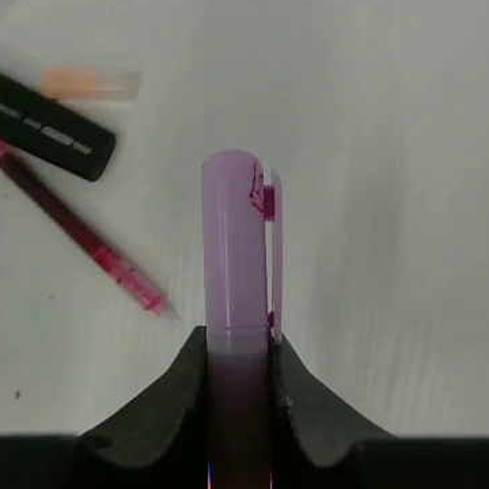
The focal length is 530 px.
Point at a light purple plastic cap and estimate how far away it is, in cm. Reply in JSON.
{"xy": [234, 190], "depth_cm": 12.1}
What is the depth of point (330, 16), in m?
0.226
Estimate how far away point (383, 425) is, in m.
0.221
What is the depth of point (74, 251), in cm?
24.1
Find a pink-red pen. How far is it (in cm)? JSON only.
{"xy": [116, 265], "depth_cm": 23.2}
